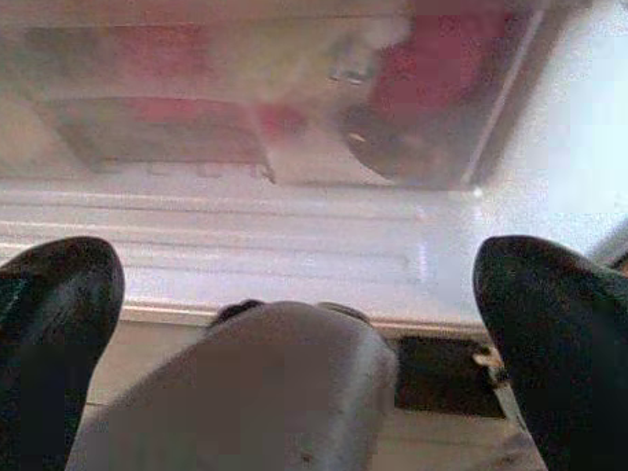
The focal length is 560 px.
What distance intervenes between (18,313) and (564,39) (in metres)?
0.362

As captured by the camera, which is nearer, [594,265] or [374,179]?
[594,265]

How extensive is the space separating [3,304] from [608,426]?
0.076 m

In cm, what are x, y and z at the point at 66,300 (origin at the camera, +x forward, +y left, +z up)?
(7.7, 3.5, -0.9)

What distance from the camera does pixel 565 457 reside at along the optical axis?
7.8cm

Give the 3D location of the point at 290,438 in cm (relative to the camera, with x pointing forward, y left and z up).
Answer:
(11.5, 0.5, -4.2)

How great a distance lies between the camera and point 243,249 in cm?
51.9

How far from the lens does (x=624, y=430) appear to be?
6.8cm

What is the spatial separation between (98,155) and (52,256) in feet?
1.684

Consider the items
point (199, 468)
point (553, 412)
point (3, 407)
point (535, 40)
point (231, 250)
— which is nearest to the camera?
point (3, 407)

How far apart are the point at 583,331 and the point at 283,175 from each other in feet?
1.533

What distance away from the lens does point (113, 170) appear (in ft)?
1.829

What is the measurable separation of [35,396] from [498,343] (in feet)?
0.236

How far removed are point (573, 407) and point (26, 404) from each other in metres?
0.071

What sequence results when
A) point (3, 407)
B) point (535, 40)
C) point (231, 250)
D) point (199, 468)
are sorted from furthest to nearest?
1. point (231, 250)
2. point (535, 40)
3. point (199, 468)
4. point (3, 407)

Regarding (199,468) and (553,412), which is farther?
(199,468)

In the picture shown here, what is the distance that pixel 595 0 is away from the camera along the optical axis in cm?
30.9

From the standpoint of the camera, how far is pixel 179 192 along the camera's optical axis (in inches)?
21.38

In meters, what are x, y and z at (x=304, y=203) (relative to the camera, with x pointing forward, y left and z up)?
(0.526, 0.010, 0.030)

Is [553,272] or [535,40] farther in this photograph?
[535,40]

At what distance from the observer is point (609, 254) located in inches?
13.54

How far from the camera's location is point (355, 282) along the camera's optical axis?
19.78 inches

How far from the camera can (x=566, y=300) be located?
0.076 metres
